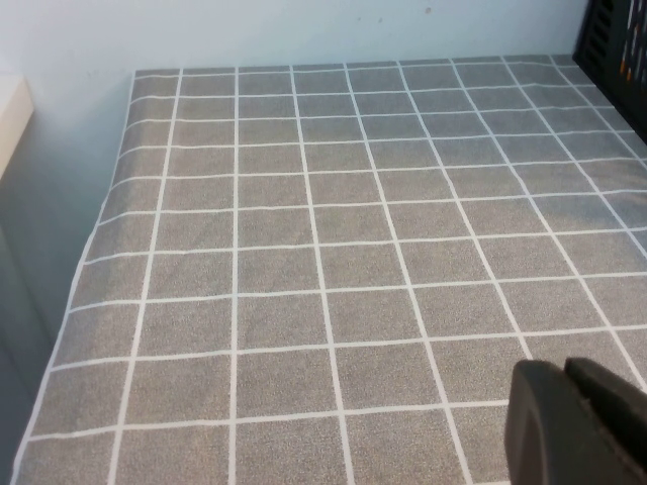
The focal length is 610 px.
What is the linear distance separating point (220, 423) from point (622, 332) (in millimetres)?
215

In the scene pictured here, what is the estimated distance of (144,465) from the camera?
0.27 metres

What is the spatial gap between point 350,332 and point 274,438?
0.240 ft

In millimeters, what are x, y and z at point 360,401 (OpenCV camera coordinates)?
(19, 72, 292)

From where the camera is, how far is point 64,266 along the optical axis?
708 mm

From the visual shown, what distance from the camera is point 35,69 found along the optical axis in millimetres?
548

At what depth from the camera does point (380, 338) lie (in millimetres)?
322

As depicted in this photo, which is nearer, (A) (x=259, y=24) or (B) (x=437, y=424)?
(B) (x=437, y=424)

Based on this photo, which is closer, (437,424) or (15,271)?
(437,424)

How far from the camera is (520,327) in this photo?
330 millimetres

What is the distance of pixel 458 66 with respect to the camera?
581mm

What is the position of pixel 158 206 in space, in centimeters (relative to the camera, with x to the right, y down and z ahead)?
(-10.7, -2.9, 40.7)

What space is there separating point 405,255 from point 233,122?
20.3 cm

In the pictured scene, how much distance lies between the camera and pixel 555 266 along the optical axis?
0.37 metres

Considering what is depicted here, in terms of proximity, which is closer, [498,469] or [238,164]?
[498,469]

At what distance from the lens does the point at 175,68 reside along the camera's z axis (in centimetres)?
56.6

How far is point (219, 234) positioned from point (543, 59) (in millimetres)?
392

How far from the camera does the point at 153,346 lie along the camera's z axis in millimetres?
316

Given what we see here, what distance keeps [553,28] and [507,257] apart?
0.32 m

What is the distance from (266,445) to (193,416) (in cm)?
3.7

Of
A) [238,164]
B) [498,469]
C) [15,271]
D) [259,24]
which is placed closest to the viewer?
[498,469]

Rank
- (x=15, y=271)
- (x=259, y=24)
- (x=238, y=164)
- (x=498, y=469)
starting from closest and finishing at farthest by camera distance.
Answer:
(x=498, y=469) → (x=238, y=164) → (x=259, y=24) → (x=15, y=271)

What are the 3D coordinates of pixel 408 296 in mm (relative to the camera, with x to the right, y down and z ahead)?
(51, 26, 346)
